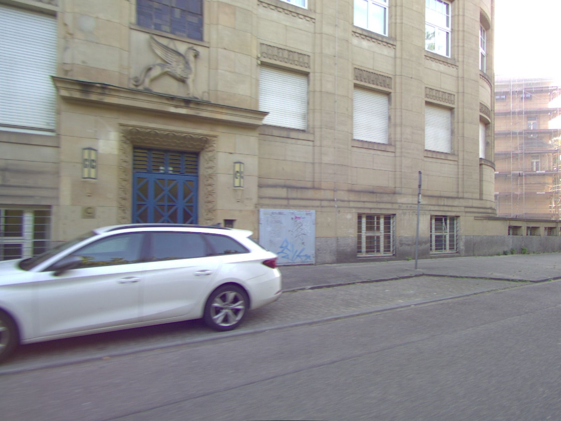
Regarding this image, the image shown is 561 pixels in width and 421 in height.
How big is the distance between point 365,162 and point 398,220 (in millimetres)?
2320

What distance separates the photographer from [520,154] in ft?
115

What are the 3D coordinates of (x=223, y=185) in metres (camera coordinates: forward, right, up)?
(9.13, -1.48, 0.63)

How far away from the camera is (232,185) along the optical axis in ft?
30.2

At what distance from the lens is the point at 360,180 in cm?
1153

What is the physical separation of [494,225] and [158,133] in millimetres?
13684

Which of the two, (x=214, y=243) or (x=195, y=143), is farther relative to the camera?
(x=195, y=143)

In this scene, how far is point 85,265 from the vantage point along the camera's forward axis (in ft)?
13.3

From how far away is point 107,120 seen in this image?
7947 millimetres

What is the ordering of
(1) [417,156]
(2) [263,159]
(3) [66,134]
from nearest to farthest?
(3) [66,134], (2) [263,159], (1) [417,156]

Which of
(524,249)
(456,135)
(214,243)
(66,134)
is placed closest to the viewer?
(214,243)

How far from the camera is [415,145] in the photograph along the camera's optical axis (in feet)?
41.1

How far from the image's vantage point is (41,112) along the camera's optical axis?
25.8 ft

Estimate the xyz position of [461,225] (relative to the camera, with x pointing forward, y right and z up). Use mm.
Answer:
(13489, 7187, -587)

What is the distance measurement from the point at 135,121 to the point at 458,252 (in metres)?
12.2

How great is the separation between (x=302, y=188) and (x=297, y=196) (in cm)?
28

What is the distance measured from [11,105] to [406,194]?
1146 centimetres

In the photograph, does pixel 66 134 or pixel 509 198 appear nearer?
pixel 66 134

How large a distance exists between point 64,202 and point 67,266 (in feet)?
14.3

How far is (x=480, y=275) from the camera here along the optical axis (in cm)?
922

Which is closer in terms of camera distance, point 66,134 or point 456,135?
point 66,134

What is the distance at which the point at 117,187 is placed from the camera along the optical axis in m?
8.09

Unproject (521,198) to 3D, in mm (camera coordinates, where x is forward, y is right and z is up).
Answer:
(35225, 25014, 1192)
